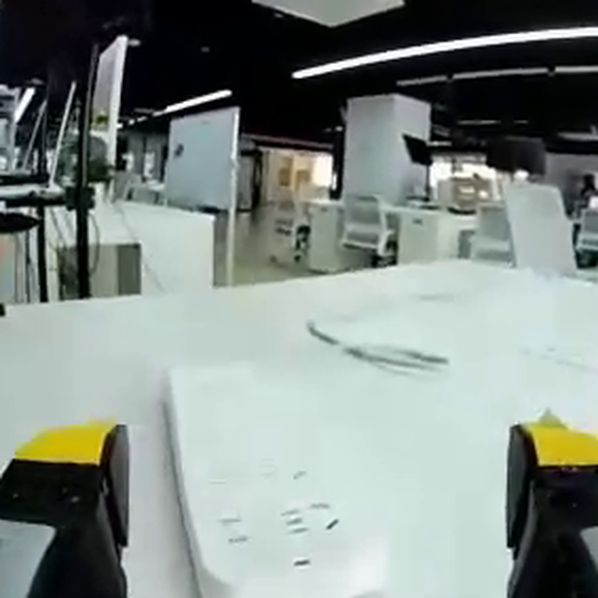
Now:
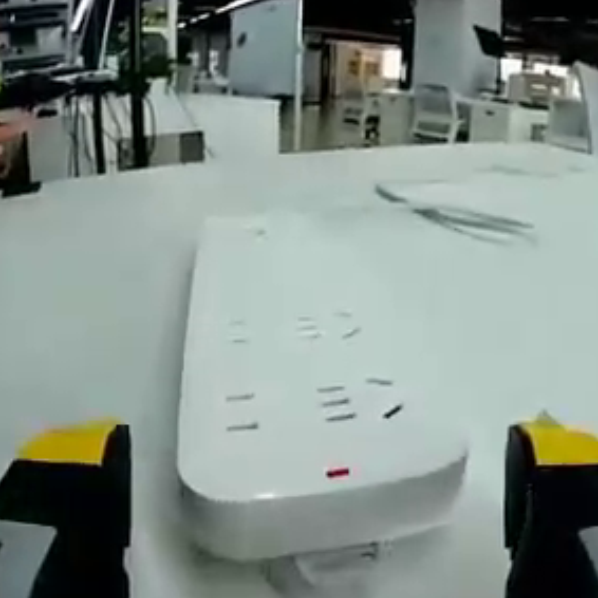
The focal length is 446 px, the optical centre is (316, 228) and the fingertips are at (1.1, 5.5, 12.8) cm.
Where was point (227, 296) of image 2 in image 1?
[204, 444]
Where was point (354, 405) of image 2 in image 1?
[306, 522]
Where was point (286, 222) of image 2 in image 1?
[237, 373]
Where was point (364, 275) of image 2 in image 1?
[305, 424]
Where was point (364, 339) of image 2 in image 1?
[309, 475]
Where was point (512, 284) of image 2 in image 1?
[428, 415]
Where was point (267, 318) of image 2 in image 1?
[235, 461]
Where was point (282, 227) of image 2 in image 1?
[235, 378]
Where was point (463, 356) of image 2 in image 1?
[388, 479]
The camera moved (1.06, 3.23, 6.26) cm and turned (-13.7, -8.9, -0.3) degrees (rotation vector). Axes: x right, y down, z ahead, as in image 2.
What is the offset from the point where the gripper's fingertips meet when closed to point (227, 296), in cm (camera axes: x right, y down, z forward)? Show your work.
Match in image 1: (204, 444)
Lens distortion: too large to triangulate
Depth ≈ 16.5 cm
Right of the camera = (x - centre x) · depth / focal length = (227 - 316) · 16.5 / 446 = -3.3 cm
Down from the camera = (y - centre y) · depth / focal length = (296 - 228) · 16.5 / 446 = 2.5 cm
From the fingertips = (right, down, depth) - fingertips = (-3.3, 2.5, 16.5) - (1.1, 5.5, 12.8) = (-4.4, -3.0, 3.7) cm
Between the fingers? no
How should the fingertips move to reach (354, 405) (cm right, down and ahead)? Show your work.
Match in image 1: (306, 522)
Lens distortion: too large to triangulate
Depth ≈ 10.9 cm
Right of the camera ≈ 1.0 cm
Down from the camera ≈ 4.6 cm
From the fingertips = (right, down, depth) - fingertips = (1.0, 4.6, 10.9) - (1.1, 5.5, 12.8) = (-0.1, -0.9, -1.9) cm
Between the fingers? yes
